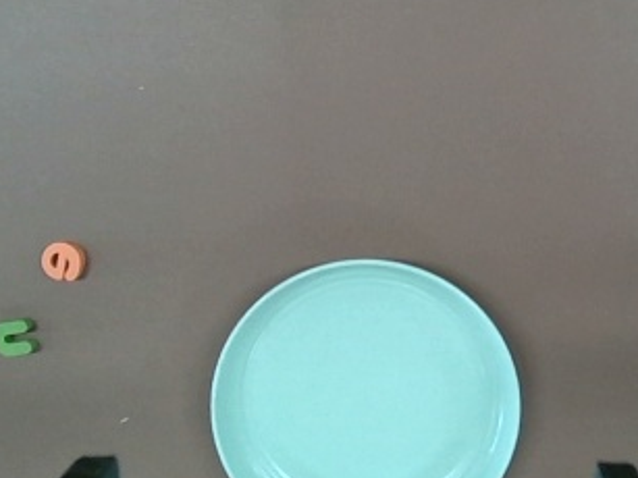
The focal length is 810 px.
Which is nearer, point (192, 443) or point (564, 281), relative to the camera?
point (564, 281)

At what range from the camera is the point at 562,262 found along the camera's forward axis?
0.51 meters

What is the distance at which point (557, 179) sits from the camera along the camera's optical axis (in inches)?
19.85

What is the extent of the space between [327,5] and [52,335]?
285mm

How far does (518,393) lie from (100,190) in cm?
30.0

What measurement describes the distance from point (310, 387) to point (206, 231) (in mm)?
123

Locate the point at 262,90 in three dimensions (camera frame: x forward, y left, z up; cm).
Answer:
(51.8, 3.5, 9.5)

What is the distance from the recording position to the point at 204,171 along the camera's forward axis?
0.53 metres

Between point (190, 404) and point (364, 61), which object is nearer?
point (364, 61)

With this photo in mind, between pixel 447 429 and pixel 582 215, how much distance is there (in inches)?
6.58

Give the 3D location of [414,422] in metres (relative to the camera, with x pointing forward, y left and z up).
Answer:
(0.537, -0.064, -0.121)

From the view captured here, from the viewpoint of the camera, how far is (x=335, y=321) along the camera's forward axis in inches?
20.87

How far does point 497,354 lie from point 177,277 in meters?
0.21

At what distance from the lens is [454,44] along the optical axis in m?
0.50

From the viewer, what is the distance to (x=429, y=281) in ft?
1.66

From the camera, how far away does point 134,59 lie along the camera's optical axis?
0.53 meters

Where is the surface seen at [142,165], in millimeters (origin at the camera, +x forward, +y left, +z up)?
(537, 113, 49)

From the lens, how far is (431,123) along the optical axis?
1.668ft

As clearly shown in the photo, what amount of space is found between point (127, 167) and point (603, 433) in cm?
36.1

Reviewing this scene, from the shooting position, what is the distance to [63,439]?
0.58 metres

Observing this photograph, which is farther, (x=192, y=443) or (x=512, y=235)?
(x=192, y=443)
